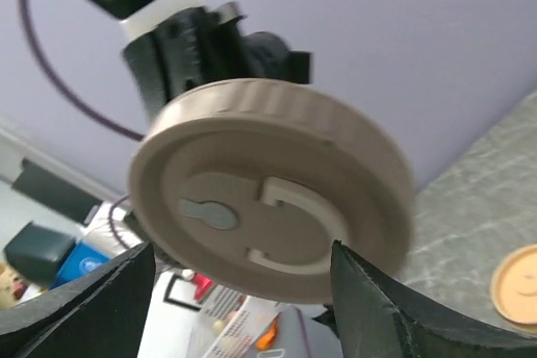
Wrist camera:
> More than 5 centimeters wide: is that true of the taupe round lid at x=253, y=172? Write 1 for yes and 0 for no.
1
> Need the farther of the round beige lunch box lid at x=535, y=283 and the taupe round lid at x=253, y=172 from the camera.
the round beige lunch box lid
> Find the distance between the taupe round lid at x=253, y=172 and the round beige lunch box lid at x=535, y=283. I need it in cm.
roughly 49.0 centimeters
